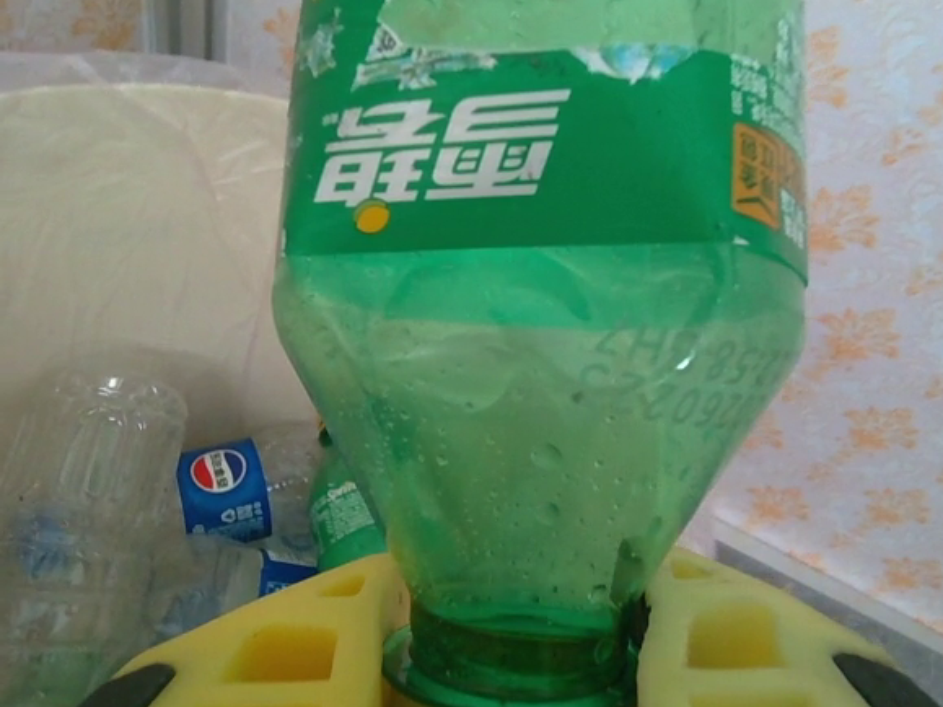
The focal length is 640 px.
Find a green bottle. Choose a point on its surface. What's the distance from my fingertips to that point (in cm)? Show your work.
Where the fingertips would meet: pixel (521, 584), depth ≈ 9.4 cm
Green bottle: pixel (538, 364), depth ≈ 6.4 cm
Forward = object depth − fingertip depth = 6.4 − 9.4 = -3.0 cm
Right of the fingertips ≈ 0.1 cm
Down from the fingertips ≈ -3.3 cm
Straight-line distance = √(forward² + right² + down²) = √((-3.0)² + 0.1² + (-3.3)²) = 4.5 cm
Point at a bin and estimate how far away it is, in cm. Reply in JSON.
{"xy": [131, 232], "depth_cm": 26.6}
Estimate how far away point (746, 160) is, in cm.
6.6
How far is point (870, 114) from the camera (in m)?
0.35
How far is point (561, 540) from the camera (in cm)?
6.7
